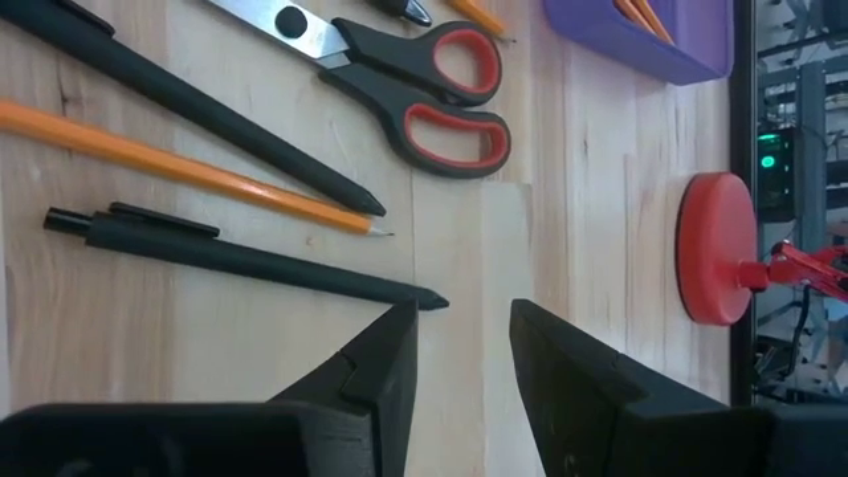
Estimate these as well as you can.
<question>Work out how far left or right the black pen located at (142, 232) is from the claw.</question>
<answer>9.3 centimeters to the left.</answer>
<question>How far laterally do the gripper fingers have to travel to be aligned with the orange pencil located at (28, 121)?</question>
<answer>11.3 centimeters to the left.</answer>
<question>Need the vertical delta between the gripper's pointing axis and the orange pencil located at (28, 121) in end-effector coordinates.</question>
<answer>4.6 centimeters up.</answer>
<question>The orange pencil located at (28, 121): how far in front of the fingers, along the direction the hand points?</question>
<answer>1.8 centimeters.</answer>
<question>How far must you still advance to be level with the black pen located at (142, 232)?</question>
<answer>2.1 centimeters.</answer>
<question>Within 2.9 centimeters, is the end effector aimed at the scissors located at (380, 68)?</question>
<answer>No.</answer>
<question>23 centimeters forward along the gripper axis — would that still leave it short of the scissors located at (380, 68)?</question>
<answer>No.</answer>
<question>In the picture from the camera on the wrist, what's the up/down difference between the black pen located at (142, 232) and the gripper's direction line?</question>
<answer>1.5 centimeters up.</answer>
